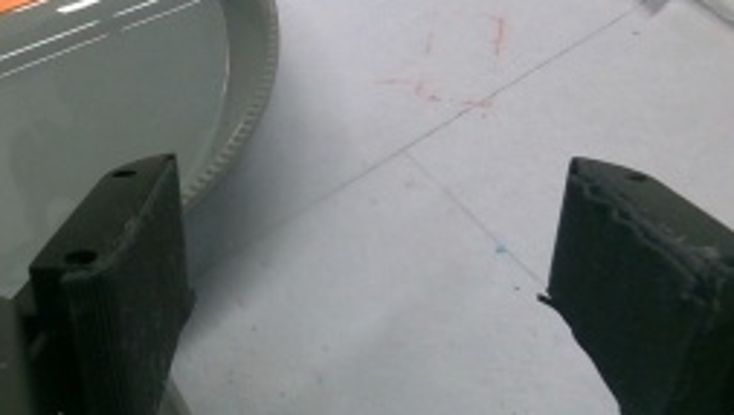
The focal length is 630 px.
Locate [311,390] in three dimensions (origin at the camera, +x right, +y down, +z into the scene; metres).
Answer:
(-0.013, 0.044, 0.148)

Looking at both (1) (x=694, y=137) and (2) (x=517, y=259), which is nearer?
(2) (x=517, y=259)

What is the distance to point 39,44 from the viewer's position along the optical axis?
0.699 feet

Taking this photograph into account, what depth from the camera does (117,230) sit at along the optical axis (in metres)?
0.082

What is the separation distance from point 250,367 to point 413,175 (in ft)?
0.239

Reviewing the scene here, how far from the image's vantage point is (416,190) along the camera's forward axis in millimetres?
183

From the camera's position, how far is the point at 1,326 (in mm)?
71

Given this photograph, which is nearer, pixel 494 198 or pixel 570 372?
pixel 570 372

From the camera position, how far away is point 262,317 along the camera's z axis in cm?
15.8

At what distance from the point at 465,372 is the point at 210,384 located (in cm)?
6.2

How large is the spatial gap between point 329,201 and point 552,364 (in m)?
0.074

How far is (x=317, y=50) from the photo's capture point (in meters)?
0.216

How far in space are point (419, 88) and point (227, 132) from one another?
0.063 m

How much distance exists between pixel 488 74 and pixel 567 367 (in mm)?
100

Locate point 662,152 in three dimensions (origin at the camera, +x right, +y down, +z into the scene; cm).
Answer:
(8.7, -1.6, 19.1)

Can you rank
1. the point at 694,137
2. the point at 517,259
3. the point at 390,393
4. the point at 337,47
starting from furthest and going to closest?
the point at 337,47 → the point at 694,137 → the point at 517,259 → the point at 390,393

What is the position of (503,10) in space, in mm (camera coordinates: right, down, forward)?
(47, -68, 228)

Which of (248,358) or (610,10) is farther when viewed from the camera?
(610,10)

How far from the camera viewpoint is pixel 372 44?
0.218 m

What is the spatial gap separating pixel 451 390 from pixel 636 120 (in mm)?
106

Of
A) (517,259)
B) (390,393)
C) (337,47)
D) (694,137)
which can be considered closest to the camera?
(390,393)

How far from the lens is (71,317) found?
0.241 feet

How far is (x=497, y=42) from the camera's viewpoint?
8.61 inches
